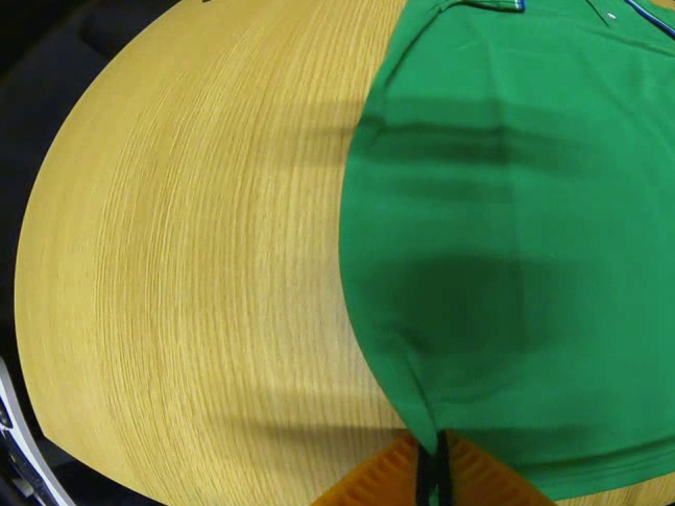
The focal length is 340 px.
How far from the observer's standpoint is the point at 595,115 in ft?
0.434

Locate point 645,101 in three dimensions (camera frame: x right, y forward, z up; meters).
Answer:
(0.180, 0.126, 0.129)

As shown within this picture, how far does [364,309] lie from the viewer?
0.459ft

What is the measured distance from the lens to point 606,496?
0.294ft

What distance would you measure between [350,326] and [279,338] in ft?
0.112

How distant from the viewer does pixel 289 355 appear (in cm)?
14.4

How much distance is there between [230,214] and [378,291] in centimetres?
8.8

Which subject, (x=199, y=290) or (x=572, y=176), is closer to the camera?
(x=572, y=176)

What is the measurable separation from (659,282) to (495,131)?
0.402 feet

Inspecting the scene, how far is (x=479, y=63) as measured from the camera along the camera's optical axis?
15.2 centimetres

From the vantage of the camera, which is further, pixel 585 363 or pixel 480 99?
pixel 480 99

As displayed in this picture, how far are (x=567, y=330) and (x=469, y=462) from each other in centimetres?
7.9

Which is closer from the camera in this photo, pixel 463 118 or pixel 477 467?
pixel 477 467

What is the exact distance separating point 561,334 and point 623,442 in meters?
0.083

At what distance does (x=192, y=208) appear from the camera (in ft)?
0.566

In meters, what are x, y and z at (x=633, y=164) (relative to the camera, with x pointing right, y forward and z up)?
(0.151, 0.122, 0.065)

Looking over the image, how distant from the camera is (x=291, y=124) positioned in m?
0.169

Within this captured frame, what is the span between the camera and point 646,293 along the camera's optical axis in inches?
4.29

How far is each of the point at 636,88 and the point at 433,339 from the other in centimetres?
22.9

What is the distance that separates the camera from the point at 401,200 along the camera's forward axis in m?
0.145

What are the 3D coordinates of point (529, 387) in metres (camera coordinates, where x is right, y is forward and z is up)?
(0.081, 0.115, -0.066)
